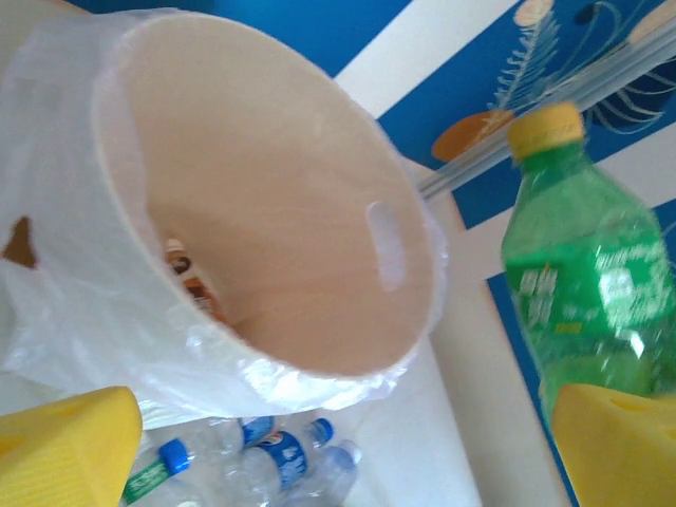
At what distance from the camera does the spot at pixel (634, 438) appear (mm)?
approximately 68 mm
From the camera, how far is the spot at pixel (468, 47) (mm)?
approximately 591 mm
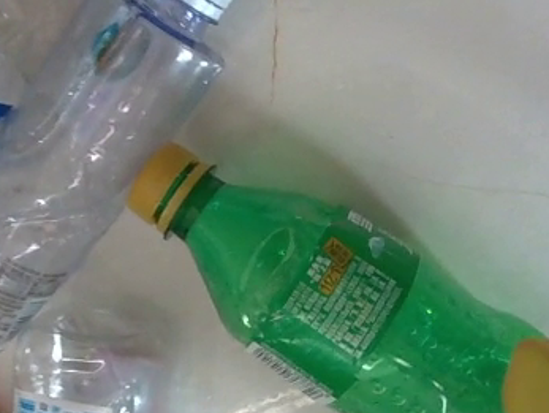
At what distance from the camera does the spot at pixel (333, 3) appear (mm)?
approximately 234 mm
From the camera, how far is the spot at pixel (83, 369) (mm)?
approximately 229 mm
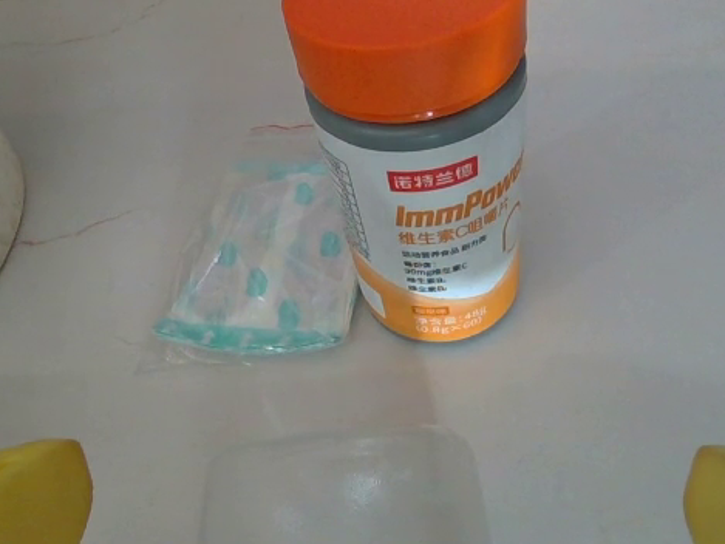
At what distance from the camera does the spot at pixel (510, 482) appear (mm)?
approximately 163 mm
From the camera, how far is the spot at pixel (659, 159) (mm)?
approximately 228 mm
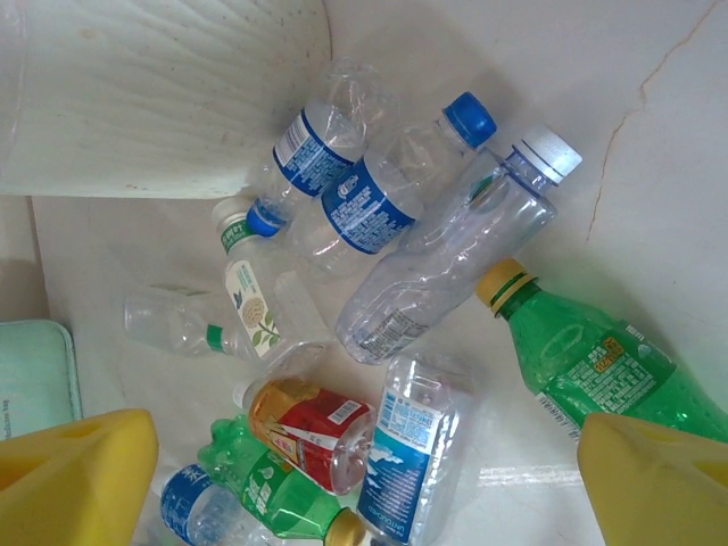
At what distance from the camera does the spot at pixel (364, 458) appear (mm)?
approximately 317 mm
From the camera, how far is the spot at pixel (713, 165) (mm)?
approximately 221 mm
